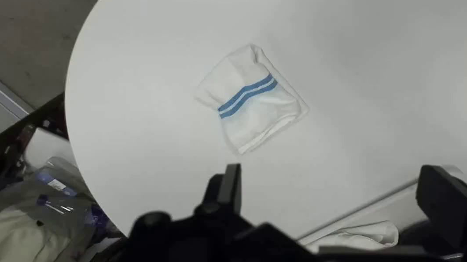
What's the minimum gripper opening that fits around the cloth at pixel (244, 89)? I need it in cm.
14.5cm
